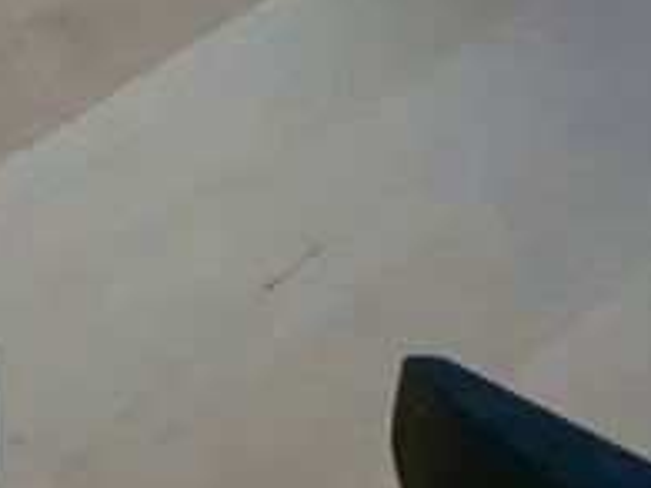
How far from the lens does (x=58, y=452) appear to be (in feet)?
0.982

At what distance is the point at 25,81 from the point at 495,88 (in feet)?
0.513

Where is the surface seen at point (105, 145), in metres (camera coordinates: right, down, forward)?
(-0.067, -0.030, 0.319)

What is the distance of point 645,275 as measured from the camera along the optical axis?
385 mm

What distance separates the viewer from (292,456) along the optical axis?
1.071 ft

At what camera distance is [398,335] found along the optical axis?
34.7 cm

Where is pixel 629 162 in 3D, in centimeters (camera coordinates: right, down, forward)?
(9.8, -2.8, 39.0)

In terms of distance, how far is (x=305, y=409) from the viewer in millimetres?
331

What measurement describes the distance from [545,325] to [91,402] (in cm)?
15.0

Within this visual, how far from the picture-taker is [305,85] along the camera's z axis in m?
0.348

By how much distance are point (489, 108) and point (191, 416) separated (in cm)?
14.3

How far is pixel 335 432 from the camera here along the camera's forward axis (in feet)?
1.093

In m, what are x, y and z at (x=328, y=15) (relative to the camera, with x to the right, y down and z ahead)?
(-0.001, -0.074, 0.356)

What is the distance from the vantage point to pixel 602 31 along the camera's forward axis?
39.6 centimetres

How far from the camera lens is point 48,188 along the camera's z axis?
1.018 feet

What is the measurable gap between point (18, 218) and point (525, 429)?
0.783 ft
